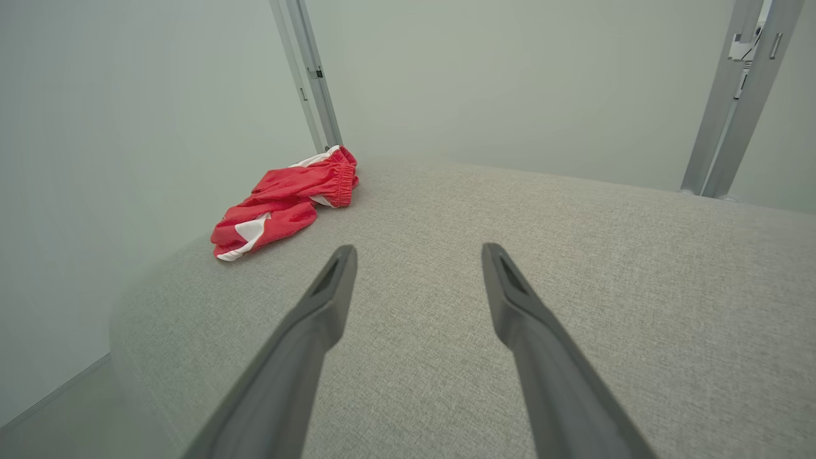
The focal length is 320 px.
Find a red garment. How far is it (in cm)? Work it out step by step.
Location: (276, 212)
Endpoints: (213, 232), (355, 170)
Apparent size = √((355 − 213)² + (232 − 170)²) = 155 px
Actual size ≈ 19.1 cm
Distance from the camera = focal length × actual size / apparent size = 320 × 19.1 / 155 = 39.4 cm
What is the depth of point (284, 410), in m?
0.059
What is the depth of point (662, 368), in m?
0.185
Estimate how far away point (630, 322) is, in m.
0.215
